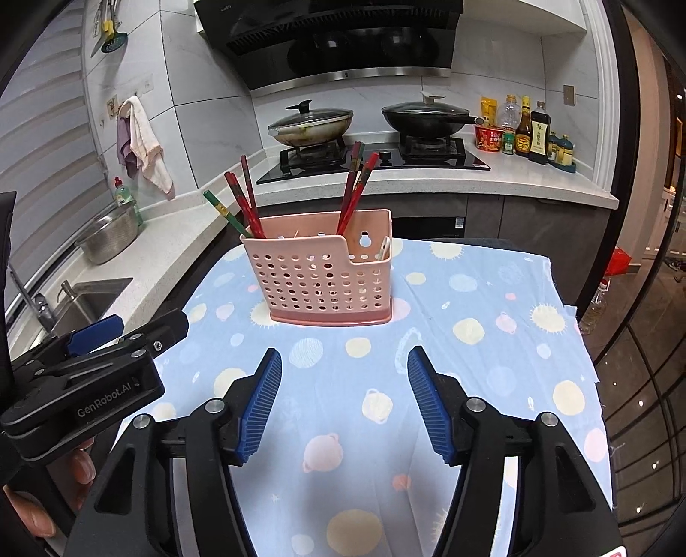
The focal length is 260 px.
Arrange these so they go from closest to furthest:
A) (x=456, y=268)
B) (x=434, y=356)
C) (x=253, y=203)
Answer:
(x=434, y=356), (x=253, y=203), (x=456, y=268)

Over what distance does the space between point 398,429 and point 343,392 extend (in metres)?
0.080

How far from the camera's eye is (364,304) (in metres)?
0.355

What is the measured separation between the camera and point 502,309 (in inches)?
13.98

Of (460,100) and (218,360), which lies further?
(460,100)

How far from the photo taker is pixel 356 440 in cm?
24.9

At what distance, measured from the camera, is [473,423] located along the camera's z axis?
6.9 cm

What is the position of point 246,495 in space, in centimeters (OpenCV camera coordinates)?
(-10.4, 21.9, 20.3)

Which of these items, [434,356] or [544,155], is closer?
[434,356]

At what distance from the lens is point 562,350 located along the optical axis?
27.7 cm

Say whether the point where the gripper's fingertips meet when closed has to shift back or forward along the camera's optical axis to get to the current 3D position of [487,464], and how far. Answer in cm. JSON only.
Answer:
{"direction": "back", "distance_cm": 7.8}

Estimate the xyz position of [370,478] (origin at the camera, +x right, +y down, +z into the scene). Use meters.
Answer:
(0.026, 0.190, 0.215)

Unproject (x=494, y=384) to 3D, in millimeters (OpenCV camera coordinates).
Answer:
(182, 117, 269)

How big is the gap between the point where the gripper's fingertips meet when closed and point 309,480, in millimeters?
186

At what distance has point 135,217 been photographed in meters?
0.654

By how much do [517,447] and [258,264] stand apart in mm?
336

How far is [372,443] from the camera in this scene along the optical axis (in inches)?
9.60

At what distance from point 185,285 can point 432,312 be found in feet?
1.652

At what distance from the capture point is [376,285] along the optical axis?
0.334 meters

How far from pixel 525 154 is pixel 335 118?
2.622ft

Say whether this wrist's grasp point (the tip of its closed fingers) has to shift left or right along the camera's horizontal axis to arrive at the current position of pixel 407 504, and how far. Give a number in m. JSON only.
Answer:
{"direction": "right", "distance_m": 0.059}

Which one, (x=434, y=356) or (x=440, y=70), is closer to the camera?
(x=434, y=356)

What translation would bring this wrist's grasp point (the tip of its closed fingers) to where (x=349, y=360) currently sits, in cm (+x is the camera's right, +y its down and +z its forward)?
(0.5, 5.6, 20.0)

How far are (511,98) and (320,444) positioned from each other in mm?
1366

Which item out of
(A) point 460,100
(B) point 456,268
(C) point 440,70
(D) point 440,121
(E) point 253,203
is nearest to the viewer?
(E) point 253,203

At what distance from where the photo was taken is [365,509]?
0.618 feet

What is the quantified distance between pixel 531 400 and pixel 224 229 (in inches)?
30.18
